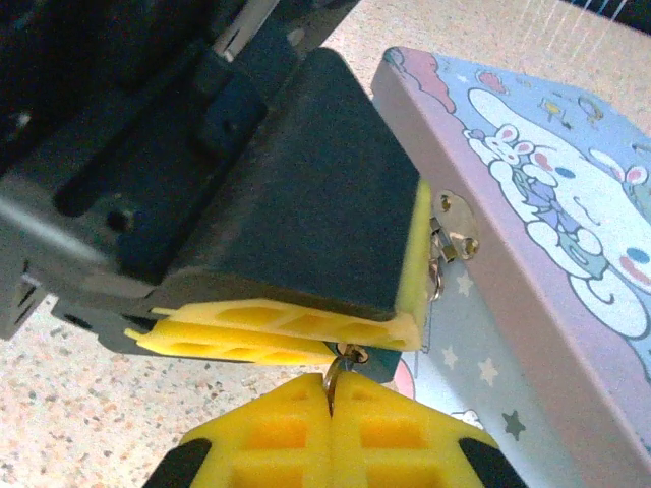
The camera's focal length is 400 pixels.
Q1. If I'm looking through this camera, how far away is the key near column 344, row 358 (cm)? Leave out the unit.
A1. 9.5

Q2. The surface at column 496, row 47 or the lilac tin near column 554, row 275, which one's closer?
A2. lilac tin near column 554, row 275

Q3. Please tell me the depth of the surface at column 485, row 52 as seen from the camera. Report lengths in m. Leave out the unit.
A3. 0.388

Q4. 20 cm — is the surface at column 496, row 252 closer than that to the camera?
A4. yes

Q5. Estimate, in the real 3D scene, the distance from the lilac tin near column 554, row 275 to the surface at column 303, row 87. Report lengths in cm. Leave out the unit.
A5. 7.9

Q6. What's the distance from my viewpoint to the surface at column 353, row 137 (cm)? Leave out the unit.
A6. 7.5

